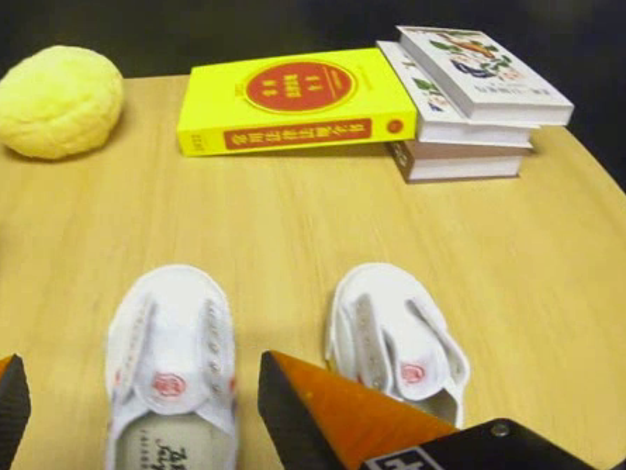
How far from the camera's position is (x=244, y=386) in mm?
311

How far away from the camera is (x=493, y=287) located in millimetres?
404

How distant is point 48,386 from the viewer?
0.922 feet

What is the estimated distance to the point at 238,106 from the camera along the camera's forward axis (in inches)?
20.47

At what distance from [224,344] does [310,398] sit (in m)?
0.149

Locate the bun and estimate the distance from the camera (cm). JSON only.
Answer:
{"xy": [55, 100], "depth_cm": 42.0}

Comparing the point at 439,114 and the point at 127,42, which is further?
the point at 127,42

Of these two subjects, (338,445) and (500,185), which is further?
(500,185)

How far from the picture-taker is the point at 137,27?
650mm

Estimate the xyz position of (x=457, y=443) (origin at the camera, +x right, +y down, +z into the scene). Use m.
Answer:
(0.038, 0.053, 0.091)

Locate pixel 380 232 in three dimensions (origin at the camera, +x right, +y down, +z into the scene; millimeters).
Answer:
(67, -1, 454)

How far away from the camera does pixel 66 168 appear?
47.4 cm

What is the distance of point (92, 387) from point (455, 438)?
279 millimetres

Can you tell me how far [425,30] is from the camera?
65.3 centimetres

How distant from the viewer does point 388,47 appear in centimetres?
65.4

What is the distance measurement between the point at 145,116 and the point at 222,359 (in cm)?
45.3

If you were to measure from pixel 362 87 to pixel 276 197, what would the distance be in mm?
193

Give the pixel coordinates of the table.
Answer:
(529, 270)

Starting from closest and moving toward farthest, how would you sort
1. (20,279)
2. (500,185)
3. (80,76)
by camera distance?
(20,279) < (80,76) < (500,185)
